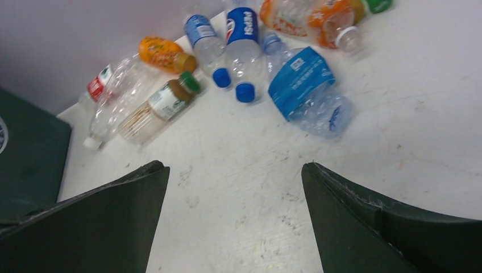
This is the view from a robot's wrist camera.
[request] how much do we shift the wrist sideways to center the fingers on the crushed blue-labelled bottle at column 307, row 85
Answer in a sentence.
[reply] Taken left-right from the claw, the crushed blue-labelled bottle at column 307, row 85 is located 9.1 centimetres to the right.
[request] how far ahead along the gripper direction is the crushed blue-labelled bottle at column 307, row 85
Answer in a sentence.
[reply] The crushed blue-labelled bottle at column 307, row 85 lies ahead of the gripper tips, along the gripper axis, by 17.2 centimetres.
